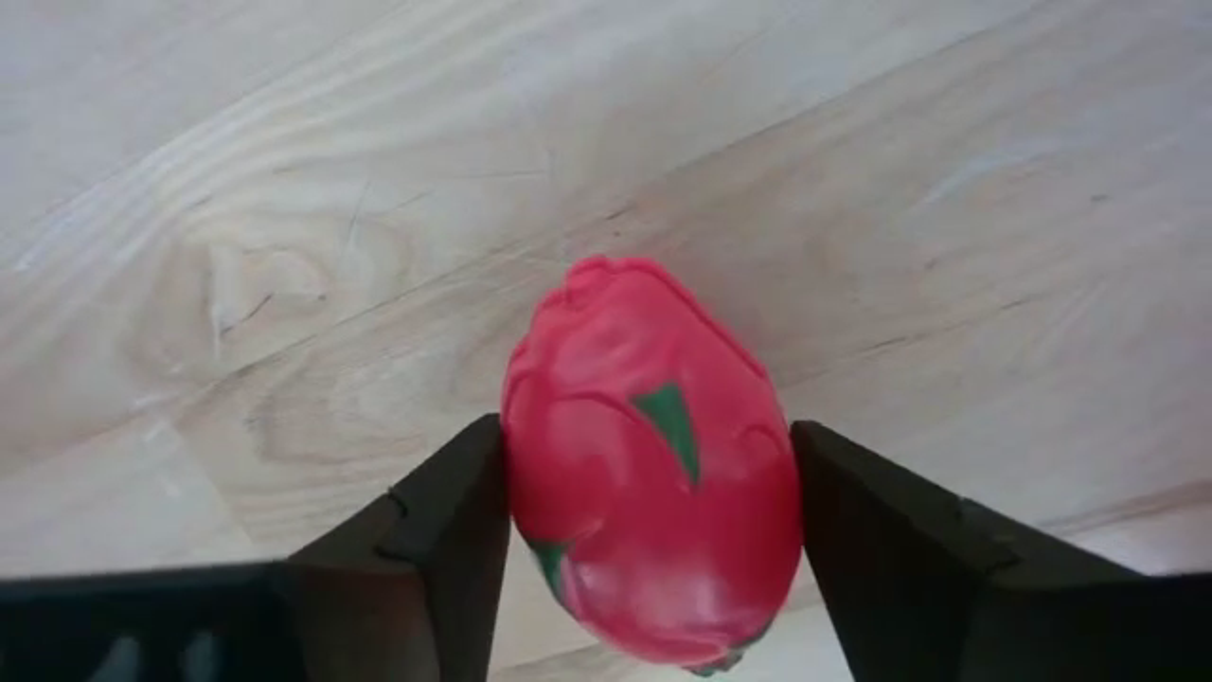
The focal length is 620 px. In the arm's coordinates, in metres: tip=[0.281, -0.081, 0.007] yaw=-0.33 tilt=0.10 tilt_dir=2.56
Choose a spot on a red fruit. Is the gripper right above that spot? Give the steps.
Red fruit: at (654, 482)
Going straight down, the gripper lands at: (667, 454)
Gap right in the picture: about -0.002 m
Gap up in the picture: about 0.009 m, ignoring height (the point only appears below the landing spot because of the viewpoint)
Picture right, in the arm's axes = (cos(yaw), sin(yaw)) = (cos(-0.33), sin(-0.33)) = (0.946, -0.324)
Picture up, in the arm's axes = (-sin(yaw), cos(yaw)) = (0.324, 0.946)
Move = gap right * picture right + gap up * picture up = -0.002 * (0.946, -0.324) + 0.009 * (0.324, 0.946) = (0.001, 0.009) m
Target = tip + move = (0.281, -0.081) + (0.001, 0.009) = (0.282, -0.072) m
Length of the move = sqrt(0.001^2 + 0.009^2) = 0.009 m
Lined up (within 0.02 m)? 0.009 < 0.02, so yes
